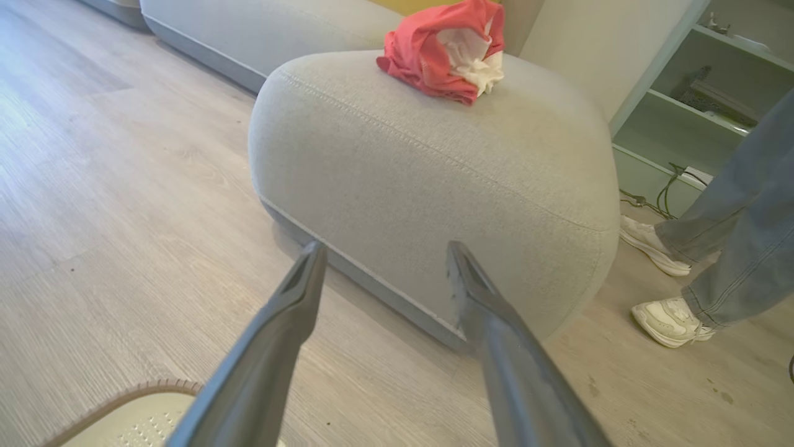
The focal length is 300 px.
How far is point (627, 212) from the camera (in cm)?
125.7
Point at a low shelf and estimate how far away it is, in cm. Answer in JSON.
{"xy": [701, 118], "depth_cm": 120.3}
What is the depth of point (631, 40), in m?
1.35
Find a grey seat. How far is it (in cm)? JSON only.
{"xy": [434, 180], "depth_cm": 37.1}
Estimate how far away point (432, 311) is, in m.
0.45
